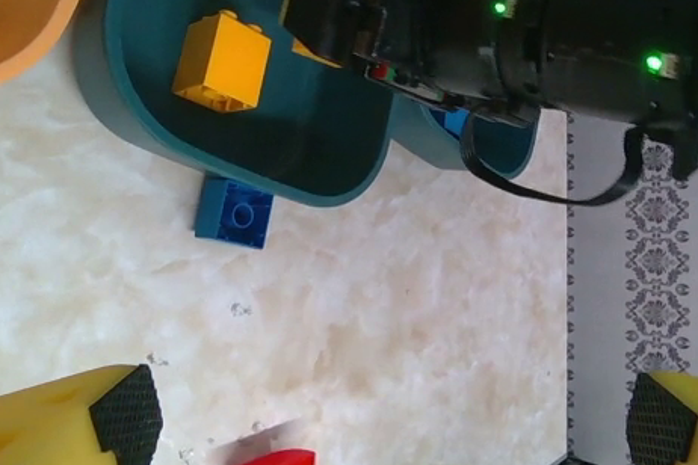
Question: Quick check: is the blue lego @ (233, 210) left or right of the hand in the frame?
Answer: left

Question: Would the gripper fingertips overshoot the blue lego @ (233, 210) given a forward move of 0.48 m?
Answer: yep

